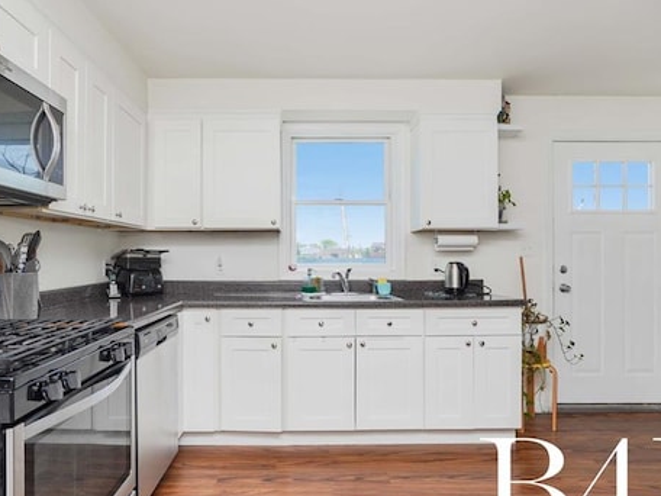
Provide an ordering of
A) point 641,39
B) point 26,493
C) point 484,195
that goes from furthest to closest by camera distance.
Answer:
point 484,195 > point 641,39 > point 26,493

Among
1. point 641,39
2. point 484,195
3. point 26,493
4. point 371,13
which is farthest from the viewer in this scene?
point 484,195

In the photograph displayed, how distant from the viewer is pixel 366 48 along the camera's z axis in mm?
2853

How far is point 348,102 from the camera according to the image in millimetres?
3426

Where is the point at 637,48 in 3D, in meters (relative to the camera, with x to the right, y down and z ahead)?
(1.84, -1.21, 2.97)

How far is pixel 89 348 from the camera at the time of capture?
1.48m

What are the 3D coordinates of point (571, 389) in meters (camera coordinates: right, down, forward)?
(1.84, 1.08, 3.81)

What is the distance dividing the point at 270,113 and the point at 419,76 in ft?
3.56

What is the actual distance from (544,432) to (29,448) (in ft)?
10.4

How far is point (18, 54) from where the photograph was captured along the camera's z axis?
163cm

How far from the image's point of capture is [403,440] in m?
3.06

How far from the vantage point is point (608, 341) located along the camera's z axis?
3.84m

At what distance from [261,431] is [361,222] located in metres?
1.70

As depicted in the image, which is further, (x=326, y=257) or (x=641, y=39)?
(x=326, y=257)

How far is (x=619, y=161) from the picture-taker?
12.7 ft

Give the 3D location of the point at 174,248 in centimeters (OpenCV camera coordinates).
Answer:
(-119, 0, 350)

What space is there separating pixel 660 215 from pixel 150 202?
12.8ft

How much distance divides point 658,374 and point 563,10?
2.92 m

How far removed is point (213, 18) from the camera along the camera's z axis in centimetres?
241

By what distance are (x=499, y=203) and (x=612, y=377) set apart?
5.34 feet

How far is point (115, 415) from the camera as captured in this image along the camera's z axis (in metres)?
1.74

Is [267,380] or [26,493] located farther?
[267,380]
